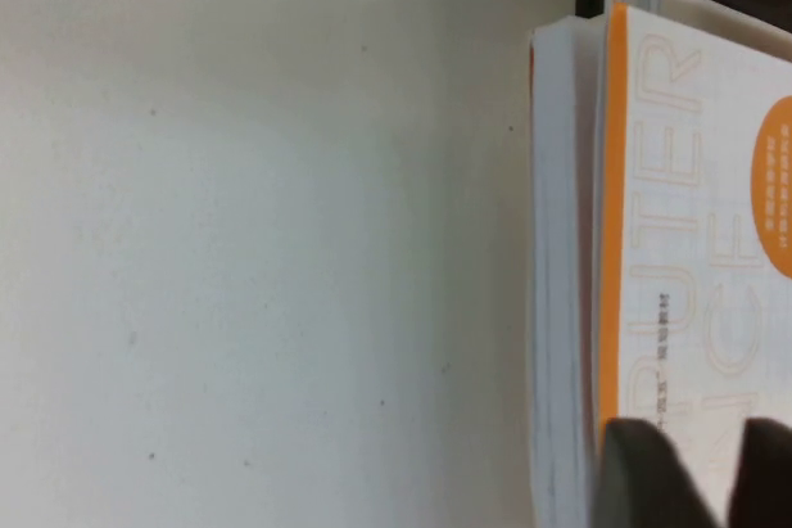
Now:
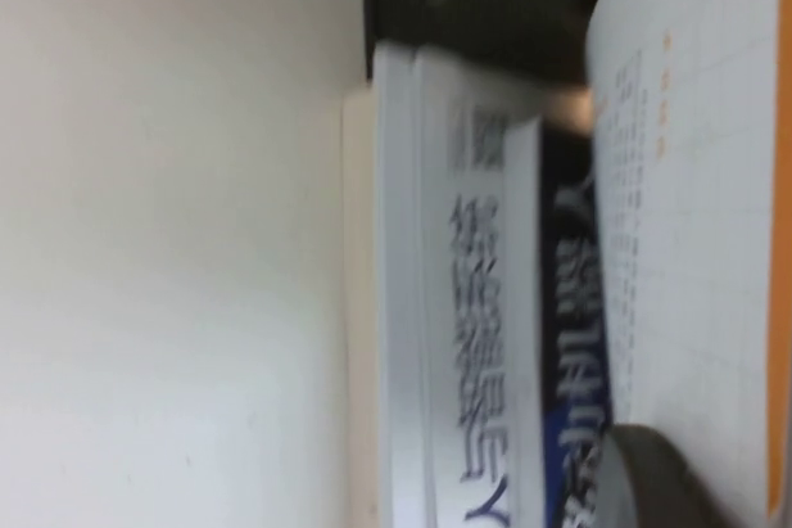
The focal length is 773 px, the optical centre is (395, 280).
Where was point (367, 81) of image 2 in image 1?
[573, 13]
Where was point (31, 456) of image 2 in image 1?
[232, 377]
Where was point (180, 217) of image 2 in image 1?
[384, 140]
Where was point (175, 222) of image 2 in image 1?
[379, 145]
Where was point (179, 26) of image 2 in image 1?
out of view
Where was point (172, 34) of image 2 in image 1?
out of view
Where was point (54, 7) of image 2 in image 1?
out of view
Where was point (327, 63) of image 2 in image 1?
out of view
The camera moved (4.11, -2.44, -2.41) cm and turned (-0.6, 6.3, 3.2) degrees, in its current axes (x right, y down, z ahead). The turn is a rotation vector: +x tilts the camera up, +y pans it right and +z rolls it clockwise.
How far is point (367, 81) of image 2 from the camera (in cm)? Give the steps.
Match in image 1: (573, 13)
Lens distortion: small
Without the rotation = (573, 13) rotated by (0.6, -6.3, -3.2) degrees = (471, 2)
Parallax in x = 471 - 367 = 104 px
Pixels from centre = 471 - 395 = 76 px
Depth = (focal length · move right - pixels from centre · move ahead) / parallax = (773 · 4.11 - 76 · (-2.41)) / 104 = (3177.03 - (-183.16)) / 104 = 3360.19 / 104 = 32.3 cm
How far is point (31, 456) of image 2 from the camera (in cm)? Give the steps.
Match in image 1: (232, 377)
Lens distortion: small
Without the rotation = (232, 377) rotated by (0.6, -6.3, -3.2) degrees = (147, 383)
Parallax in x = 147 - 31 = 116 px
Pixels from centre = 147 - 395 = -248 px
Depth = (focal length · move right - pixels from centre · move ahead) / parallax = (773 · 4.11 - (-248) · (-2.41)) / 116 = (3177.03 - 597.68) / 116 = 2579.35 / 116 = 22.2 cm
